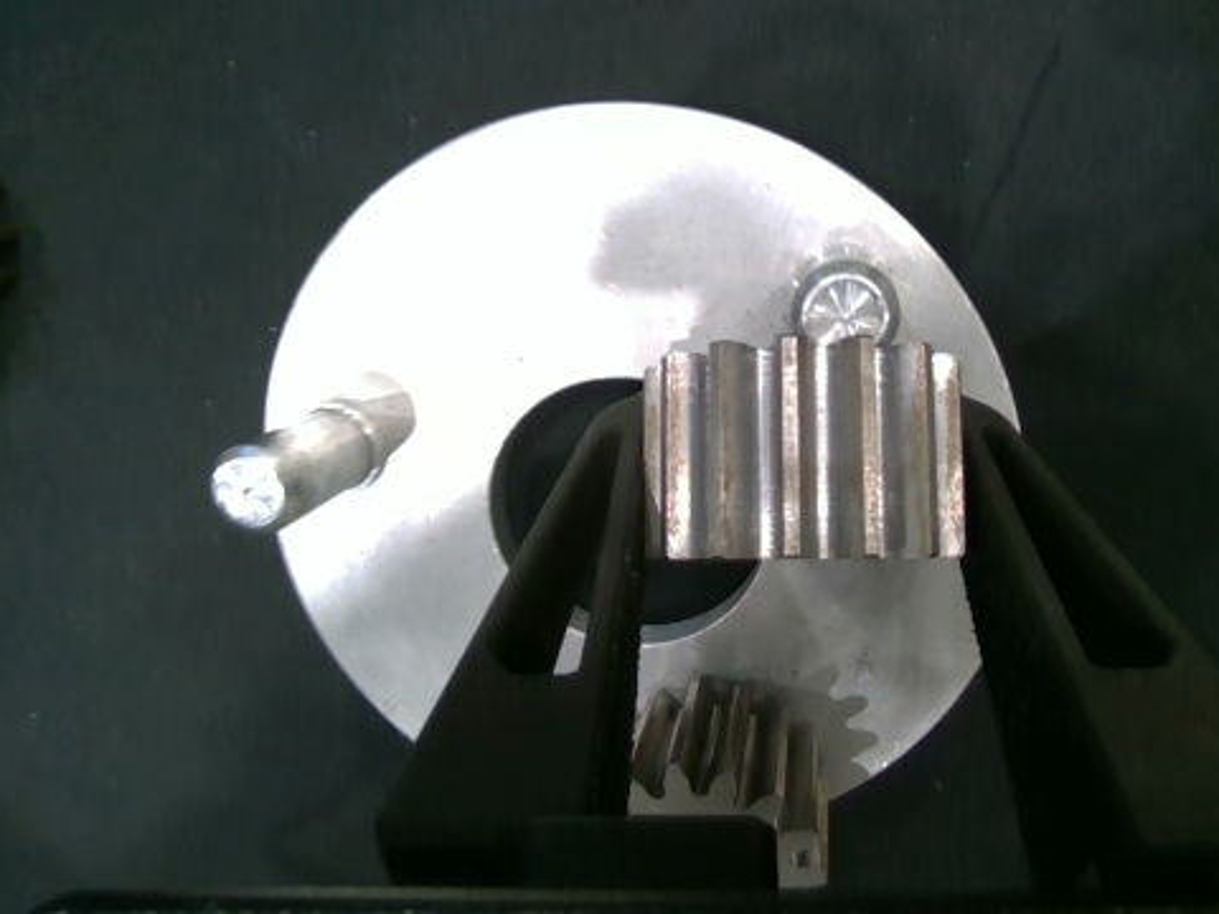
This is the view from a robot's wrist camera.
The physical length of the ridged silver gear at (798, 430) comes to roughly 4 cm.
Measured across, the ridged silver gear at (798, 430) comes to 3 cm.
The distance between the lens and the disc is 13 cm.
